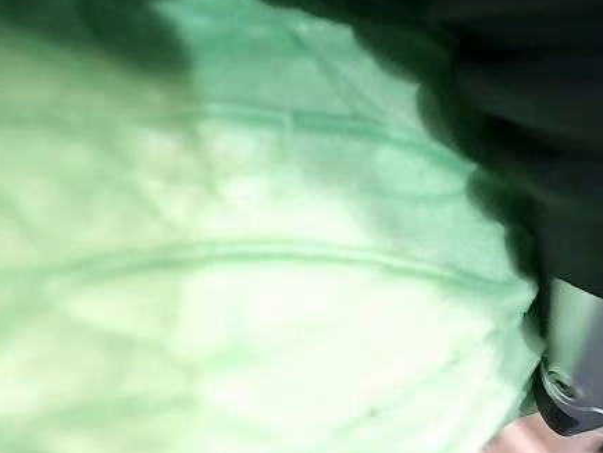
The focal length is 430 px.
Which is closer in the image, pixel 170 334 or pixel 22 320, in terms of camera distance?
pixel 22 320

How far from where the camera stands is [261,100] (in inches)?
4.13

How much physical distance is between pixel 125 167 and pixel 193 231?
0.066 ft

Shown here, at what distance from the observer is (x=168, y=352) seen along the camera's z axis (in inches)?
4.64

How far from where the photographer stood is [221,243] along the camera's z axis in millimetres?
113

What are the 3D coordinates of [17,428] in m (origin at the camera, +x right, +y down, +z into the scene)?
(-0.059, 0.043, 0.095)

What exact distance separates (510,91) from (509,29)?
1.1 cm

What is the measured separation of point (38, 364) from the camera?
0.324 ft

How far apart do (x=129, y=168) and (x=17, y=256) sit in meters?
0.027

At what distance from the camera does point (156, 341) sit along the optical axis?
113mm

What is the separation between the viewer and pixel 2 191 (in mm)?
78

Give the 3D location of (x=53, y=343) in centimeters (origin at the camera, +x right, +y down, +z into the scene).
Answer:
(-5.5, 2.6, 10.1)

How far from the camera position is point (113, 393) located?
0.108 m

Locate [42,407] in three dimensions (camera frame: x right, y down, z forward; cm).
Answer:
(-5.7, 4.0, 9.9)

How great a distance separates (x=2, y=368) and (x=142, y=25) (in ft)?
0.239

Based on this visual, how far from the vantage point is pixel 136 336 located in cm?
11.0

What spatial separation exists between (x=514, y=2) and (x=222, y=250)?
8.8cm

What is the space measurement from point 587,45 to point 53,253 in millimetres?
105

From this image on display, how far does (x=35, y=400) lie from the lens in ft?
0.324
